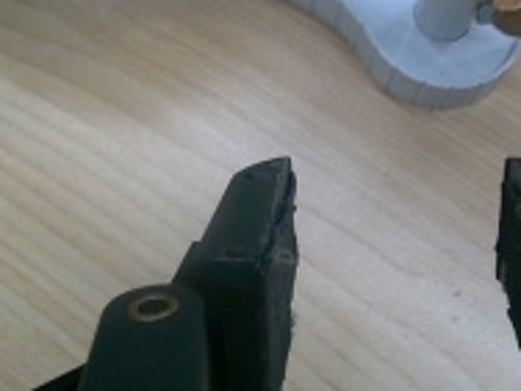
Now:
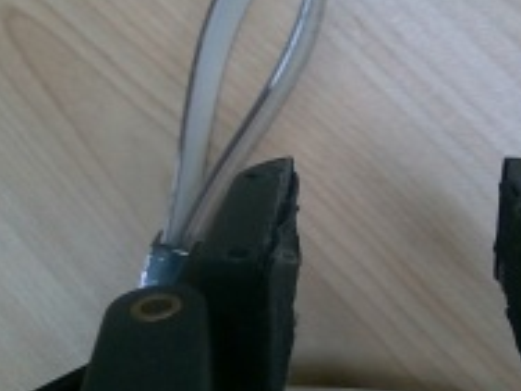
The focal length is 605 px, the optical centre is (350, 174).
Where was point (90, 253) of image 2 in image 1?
out of view
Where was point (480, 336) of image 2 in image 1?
out of view
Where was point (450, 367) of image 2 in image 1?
out of view
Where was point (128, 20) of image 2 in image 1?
out of view
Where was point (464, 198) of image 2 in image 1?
out of view
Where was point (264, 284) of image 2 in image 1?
on the gripper
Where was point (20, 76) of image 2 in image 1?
out of view
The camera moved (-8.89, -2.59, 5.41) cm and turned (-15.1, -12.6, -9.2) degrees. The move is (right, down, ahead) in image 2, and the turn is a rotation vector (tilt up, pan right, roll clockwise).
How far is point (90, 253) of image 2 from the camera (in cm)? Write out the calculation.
Match in image 1: out of view, so can't triangulate
Estimated depth ≈ 14.5 cm
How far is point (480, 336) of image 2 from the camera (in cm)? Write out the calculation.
Match in image 1: out of view, so can't triangulate
Estimated depth ≈ 13.9 cm
